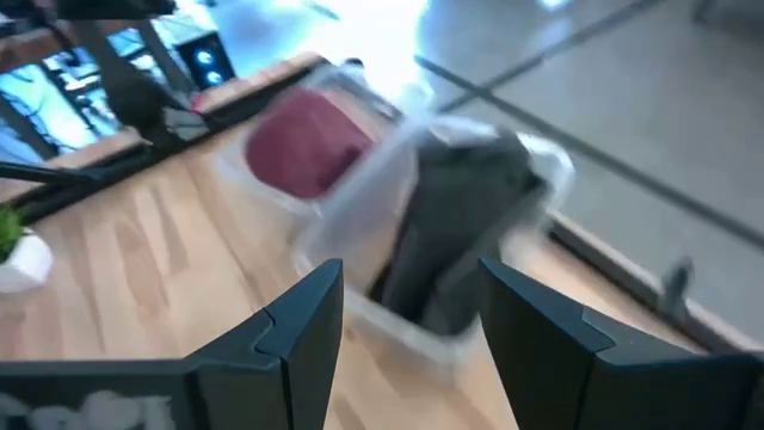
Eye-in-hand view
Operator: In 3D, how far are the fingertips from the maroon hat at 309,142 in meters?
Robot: 0.418
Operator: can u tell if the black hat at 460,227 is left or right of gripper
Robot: right
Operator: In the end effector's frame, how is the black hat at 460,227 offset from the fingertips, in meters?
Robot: right: 0.056, down: 0.070, forward: 0.211
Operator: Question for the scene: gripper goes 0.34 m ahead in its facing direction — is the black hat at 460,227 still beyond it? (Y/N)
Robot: N.
